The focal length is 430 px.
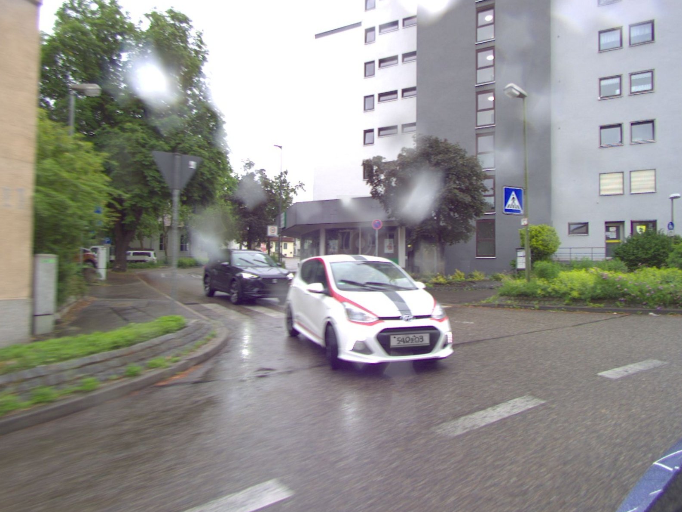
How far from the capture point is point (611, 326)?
877cm

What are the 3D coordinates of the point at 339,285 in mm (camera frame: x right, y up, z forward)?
(-29, -494, 7372)

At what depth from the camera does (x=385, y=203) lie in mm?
21493

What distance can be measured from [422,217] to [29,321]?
1575 cm

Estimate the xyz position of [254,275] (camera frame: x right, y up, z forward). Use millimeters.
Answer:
(-2567, -545, 12480)

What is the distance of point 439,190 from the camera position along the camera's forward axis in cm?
1864

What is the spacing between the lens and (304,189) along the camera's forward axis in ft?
151

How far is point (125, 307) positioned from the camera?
11.0 m

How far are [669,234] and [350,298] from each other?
2119 centimetres

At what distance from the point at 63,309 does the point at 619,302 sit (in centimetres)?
1372

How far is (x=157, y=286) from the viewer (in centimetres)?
1871

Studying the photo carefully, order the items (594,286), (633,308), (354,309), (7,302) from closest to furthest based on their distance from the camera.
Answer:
(354,309), (7,302), (633,308), (594,286)

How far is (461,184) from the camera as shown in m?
18.9

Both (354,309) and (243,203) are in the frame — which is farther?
(243,203)

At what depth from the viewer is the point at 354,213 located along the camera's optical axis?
84.6 feet

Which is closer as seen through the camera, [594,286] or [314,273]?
[314,273]

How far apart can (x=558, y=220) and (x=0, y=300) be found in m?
27.4

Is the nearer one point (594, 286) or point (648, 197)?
point (594, 286)

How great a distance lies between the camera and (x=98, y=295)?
14.1 m

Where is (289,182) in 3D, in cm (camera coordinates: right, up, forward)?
(-565, 769, 4593)

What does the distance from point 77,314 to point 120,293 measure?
205 inches

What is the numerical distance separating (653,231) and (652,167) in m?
5.53

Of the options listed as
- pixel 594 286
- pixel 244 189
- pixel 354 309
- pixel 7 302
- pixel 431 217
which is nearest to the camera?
pixel 354 309
